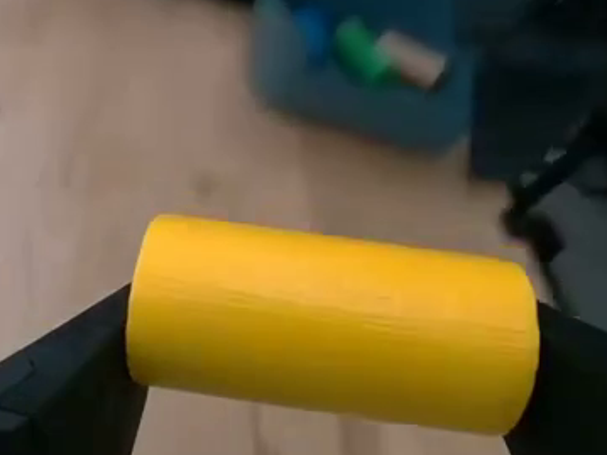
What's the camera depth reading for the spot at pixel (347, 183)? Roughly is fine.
Approximately 0.39 meters
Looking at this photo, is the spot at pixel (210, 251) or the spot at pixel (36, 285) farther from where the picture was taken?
The spot at pixel (36, 285)
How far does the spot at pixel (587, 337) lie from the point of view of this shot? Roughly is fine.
Approximately 0.08 meters
